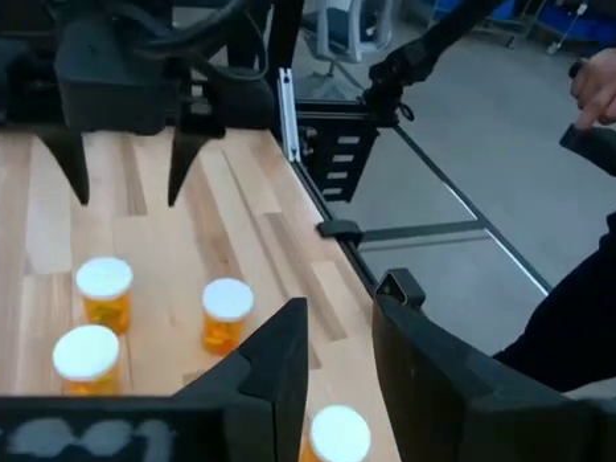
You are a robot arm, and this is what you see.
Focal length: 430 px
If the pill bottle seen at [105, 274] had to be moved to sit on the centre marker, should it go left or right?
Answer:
right
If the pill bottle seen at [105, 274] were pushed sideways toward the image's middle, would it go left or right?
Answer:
right
